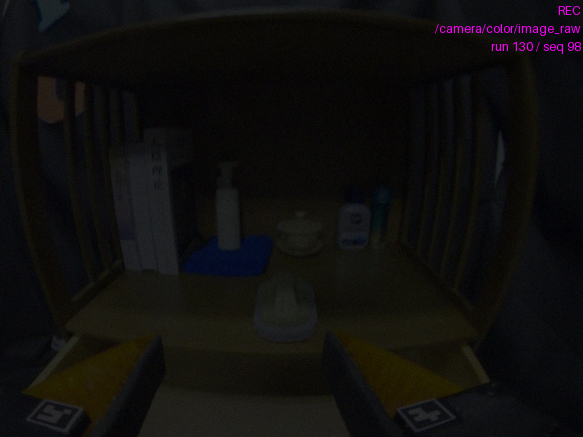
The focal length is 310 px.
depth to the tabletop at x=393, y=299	42 centimetres
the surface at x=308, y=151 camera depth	59 centimetres
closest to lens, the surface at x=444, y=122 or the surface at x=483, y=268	The surface at x=444, y=122
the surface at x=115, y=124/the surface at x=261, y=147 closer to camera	The surface at x=115, y=124
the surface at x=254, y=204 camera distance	62 centimetres
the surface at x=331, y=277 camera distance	50 centimetres
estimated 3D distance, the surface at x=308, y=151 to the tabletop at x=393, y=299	35 centimetres
